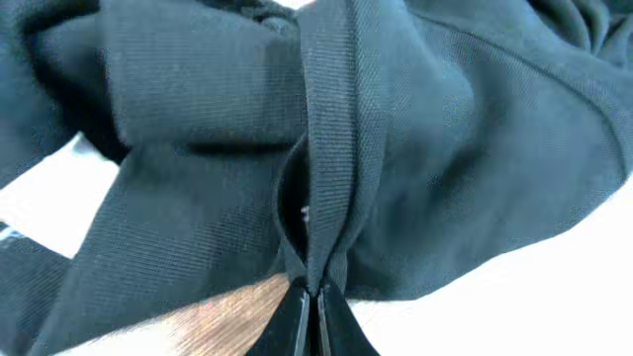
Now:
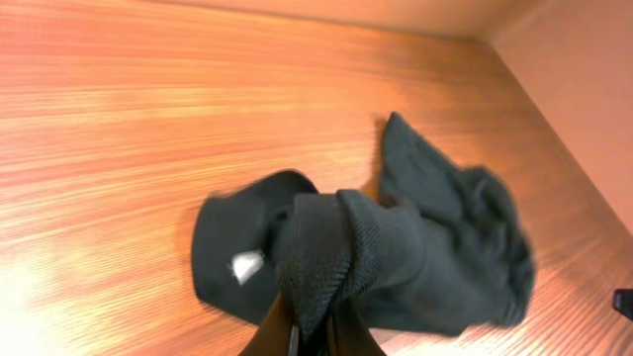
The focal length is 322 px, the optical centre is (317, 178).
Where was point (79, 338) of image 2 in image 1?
out of view
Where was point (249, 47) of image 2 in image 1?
out of view
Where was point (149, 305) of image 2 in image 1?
out of view
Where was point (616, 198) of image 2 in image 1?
out of view
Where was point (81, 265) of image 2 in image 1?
out of view
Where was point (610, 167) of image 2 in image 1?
out of view
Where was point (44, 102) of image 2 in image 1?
out of view
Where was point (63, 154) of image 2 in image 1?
out of view
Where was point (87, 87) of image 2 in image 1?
out of view
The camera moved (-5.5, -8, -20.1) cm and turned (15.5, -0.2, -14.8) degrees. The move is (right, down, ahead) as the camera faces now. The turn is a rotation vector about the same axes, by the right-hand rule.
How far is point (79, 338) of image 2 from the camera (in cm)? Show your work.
Same point in image 1: out of view, so can't triangulate
Depth ≈ 22.6 cm
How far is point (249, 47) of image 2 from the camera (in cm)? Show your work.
Same point in image 1: out of view, so can't triangulate
Depth ≈ 43.7 cm
